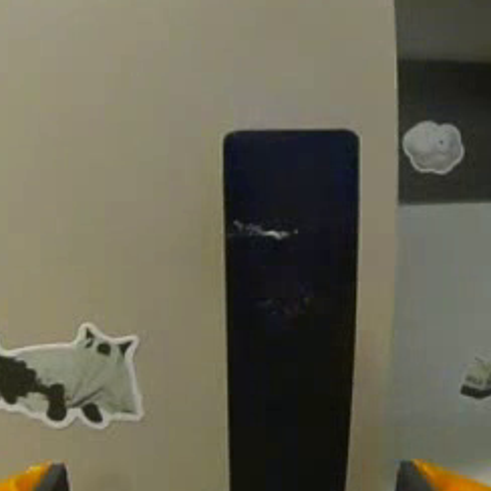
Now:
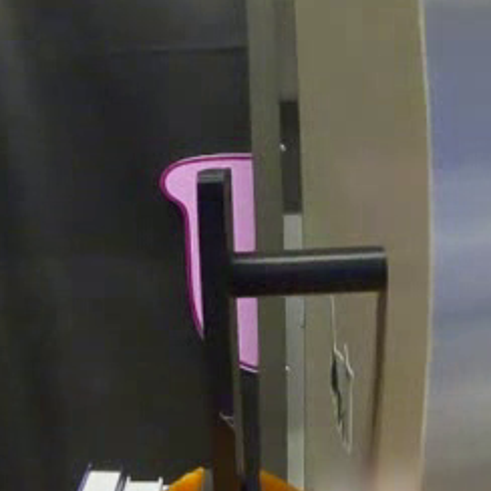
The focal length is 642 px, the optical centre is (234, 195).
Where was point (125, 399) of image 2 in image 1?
out of view
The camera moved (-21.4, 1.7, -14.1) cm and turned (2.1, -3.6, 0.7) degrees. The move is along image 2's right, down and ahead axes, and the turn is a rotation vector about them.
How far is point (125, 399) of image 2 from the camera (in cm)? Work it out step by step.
In image 1: out of view, so can't triangulate
Depth ~ 74.1 cm
